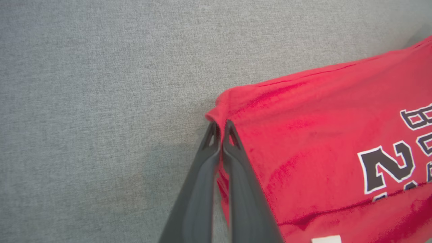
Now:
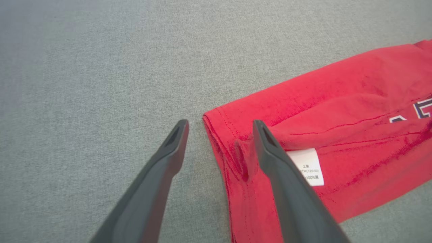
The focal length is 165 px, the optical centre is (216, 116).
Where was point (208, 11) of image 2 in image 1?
[224, 21]
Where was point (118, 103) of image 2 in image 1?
[106, 175]
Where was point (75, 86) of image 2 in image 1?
[36, 144]
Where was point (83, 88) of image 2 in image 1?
[48, 149]
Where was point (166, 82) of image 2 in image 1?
[170, 142]
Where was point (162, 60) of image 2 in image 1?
[163, 105]
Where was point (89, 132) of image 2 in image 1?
[70, 217]
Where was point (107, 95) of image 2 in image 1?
[88, 162]
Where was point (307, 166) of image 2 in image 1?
out of view
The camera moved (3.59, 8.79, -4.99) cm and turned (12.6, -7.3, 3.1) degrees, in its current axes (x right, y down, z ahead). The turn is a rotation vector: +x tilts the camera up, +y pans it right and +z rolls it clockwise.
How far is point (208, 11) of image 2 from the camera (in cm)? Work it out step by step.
Match in image 1: (224, 21)
Lens distortion: small
With the camera's turn undone = (224, 21) rotated by (-12.6, 7.3, -3.1) degrees = (240, 63)
Shift in y = 63 - 11 = 52 px
Pixels from centre = 63 - 116 = -53 px
Depth = (focal length · move down - pixels from centre · move ahead) / shift = (165 · 8.79 - (-53) · (-4.99)) / 52 = (1450.35 - 264.47) / 52 = 1185.88 / 52 = 22.8 cm
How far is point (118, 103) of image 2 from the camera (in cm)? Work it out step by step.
Match in image 1: (106, 175)
Lens distortion: small
With the camera's turn undone = (106, 175) rotated by (-12.6, 7.3, -3.1) degrees = (128, 219)
Shift in y = 219 - 103 = 116 px
Pixels from centre = 219 - 116 = 103 px
Depth = (focal length · move down - pixels from centre · move ahead) / shift = (165 · 8.79 - 103 · (-4.99)) / 116 = (1450.35 - (-513.97)) / 116 = 1964.32 / 116 = 16.9 cm
